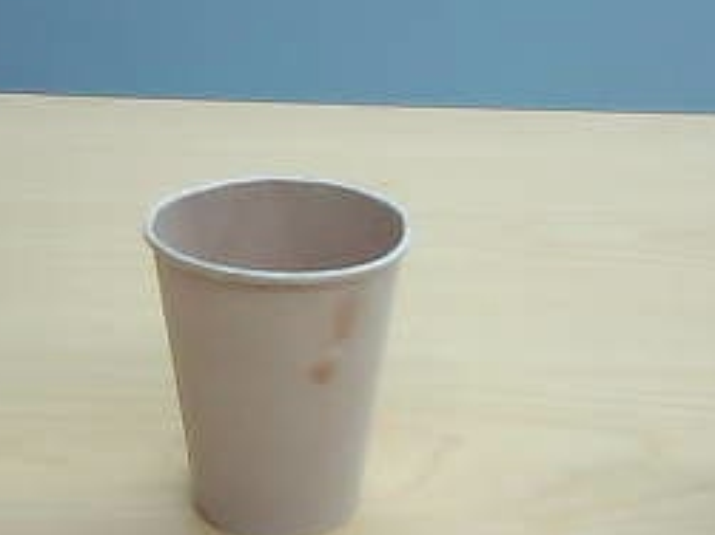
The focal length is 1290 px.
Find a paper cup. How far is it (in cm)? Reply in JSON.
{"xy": [283, 288], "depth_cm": 34.2}
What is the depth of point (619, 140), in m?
0.74
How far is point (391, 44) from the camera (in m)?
0.77
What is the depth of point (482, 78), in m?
0.78
